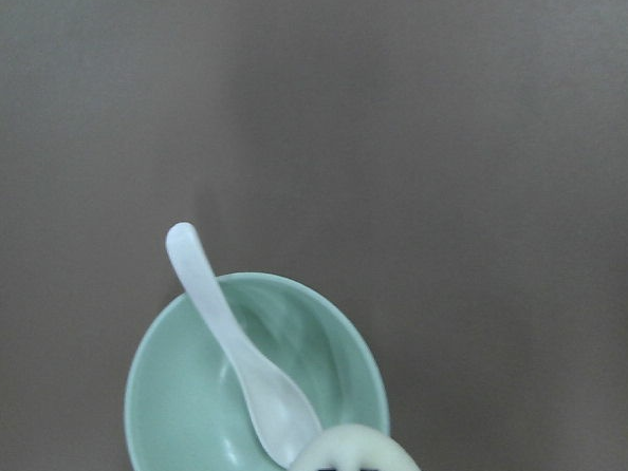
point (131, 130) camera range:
13 inches
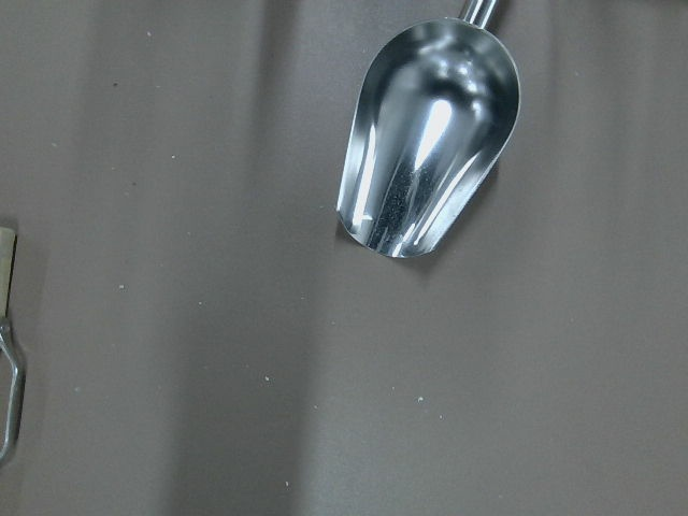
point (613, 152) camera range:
13 inches
